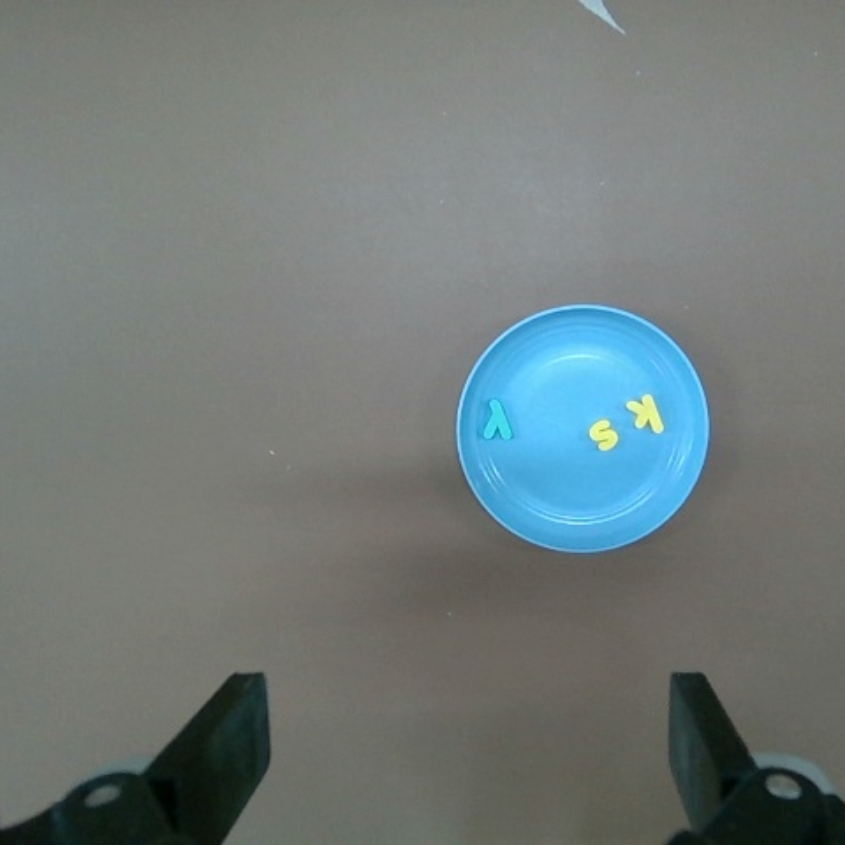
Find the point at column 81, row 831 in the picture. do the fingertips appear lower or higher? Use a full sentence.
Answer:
The fingertips are higher in the picture.
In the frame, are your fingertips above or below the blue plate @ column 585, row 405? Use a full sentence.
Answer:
The fingertips appear below the blue plate @ column 585, row 405 in the frame.
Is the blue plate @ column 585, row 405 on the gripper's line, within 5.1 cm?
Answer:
No
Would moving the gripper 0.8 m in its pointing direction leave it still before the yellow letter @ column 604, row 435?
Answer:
No
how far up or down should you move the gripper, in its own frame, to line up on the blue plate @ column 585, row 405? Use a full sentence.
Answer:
In the gripper's own frame, the vertical correction needed to align with the blue plate @ column 585, row 405 is 48 mm up.
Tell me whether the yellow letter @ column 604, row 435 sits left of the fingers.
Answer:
No
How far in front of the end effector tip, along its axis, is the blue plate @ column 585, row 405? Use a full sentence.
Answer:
The forward distance from the fingertips along the gripper's axis to the blue plate @ column 585, row 405 is 392 mm.
